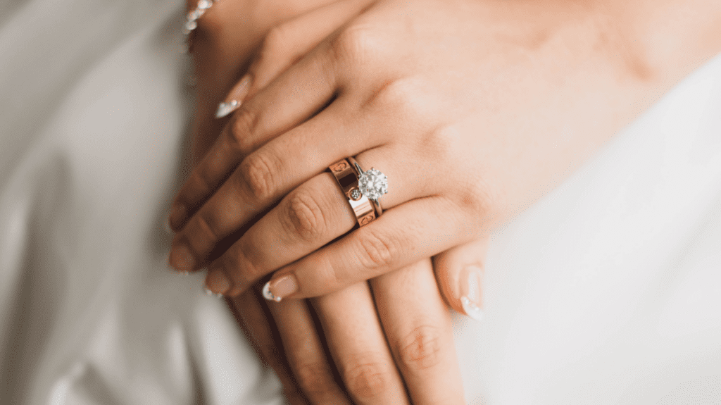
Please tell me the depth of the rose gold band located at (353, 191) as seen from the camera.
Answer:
Its depth is about 17.9 centimetres.
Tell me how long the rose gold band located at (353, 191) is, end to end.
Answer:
1.9 centimetres end to end.
